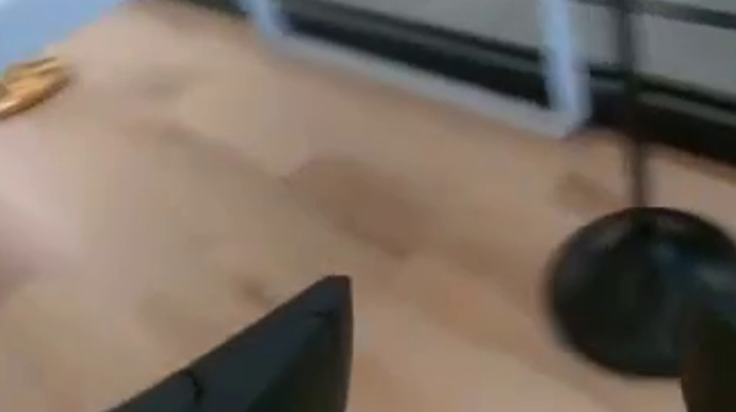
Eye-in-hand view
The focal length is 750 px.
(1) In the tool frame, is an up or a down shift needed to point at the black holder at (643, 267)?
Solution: down
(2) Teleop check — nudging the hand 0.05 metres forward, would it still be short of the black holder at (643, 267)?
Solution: yep
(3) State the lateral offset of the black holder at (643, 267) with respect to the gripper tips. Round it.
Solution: 0.05 metres right
